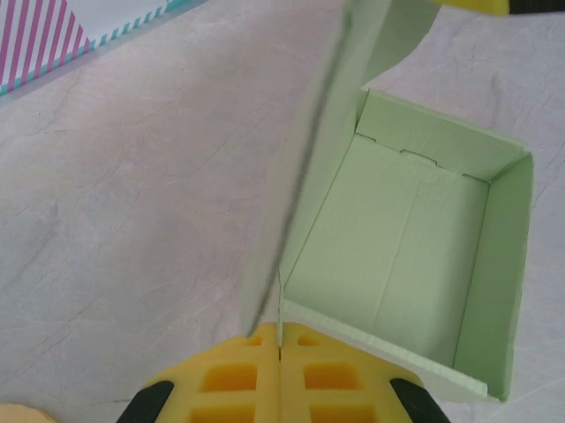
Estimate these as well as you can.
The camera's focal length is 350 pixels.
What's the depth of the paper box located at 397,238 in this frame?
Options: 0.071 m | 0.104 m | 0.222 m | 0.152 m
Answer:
0.222 m
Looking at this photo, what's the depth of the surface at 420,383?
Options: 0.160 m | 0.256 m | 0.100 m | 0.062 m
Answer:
0.062 m
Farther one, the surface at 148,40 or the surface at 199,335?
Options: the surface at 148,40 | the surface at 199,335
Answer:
the surface at 148,40
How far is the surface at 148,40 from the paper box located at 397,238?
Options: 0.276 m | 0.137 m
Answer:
0.276 m
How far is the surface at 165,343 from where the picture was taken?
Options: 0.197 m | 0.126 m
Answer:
0.197 m
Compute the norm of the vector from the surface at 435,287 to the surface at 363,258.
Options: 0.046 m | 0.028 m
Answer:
0.046 m
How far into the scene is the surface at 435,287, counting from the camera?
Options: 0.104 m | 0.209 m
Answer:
0.209 m
